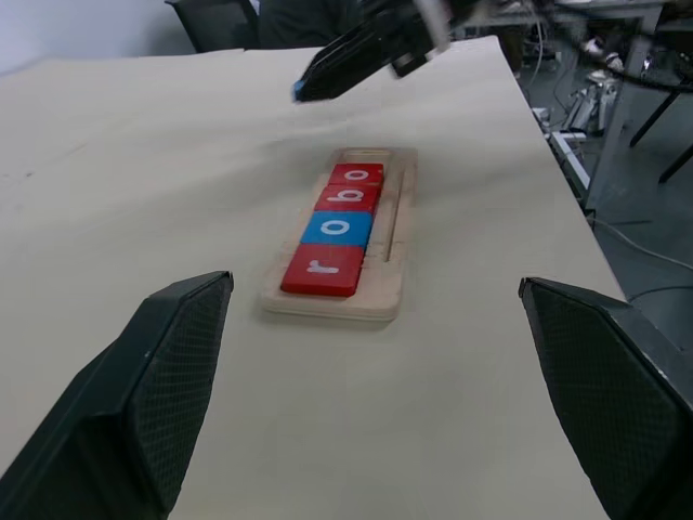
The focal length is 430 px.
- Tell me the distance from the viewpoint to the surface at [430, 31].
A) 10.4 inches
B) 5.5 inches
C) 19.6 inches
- A) 10.4 inches
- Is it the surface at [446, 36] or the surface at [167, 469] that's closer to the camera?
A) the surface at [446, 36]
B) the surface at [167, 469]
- B) the surface at [167, 469]
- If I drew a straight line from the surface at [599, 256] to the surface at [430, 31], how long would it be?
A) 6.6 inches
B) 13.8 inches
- A) 6.6 inches
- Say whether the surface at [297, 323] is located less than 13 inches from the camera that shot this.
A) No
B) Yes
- B) Yes
